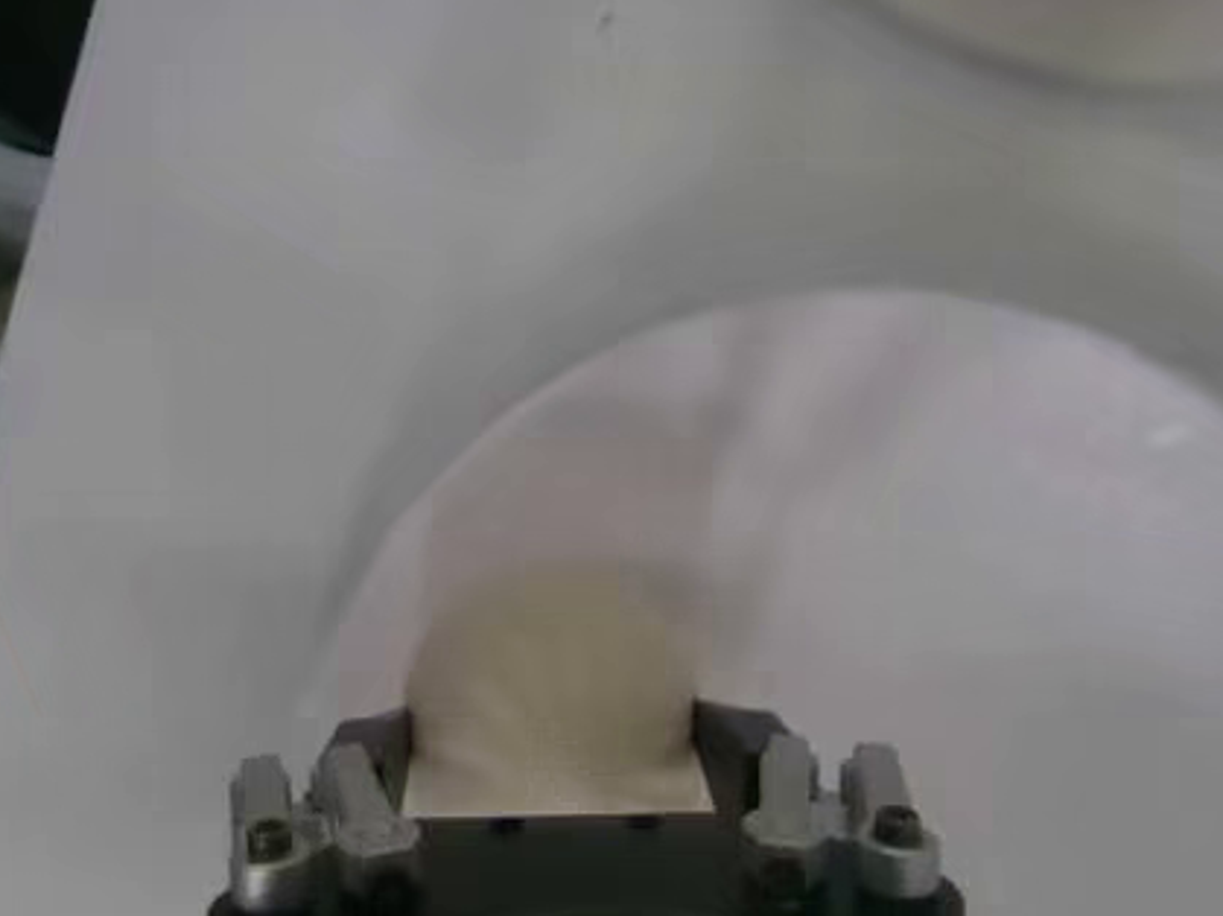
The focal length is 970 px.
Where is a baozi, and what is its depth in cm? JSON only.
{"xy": [556, 687], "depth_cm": 23.2}
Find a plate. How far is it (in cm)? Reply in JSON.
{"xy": [1110, 616], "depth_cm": 27.4}
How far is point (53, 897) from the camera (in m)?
0.28
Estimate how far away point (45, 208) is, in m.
0.30
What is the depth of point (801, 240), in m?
0.29
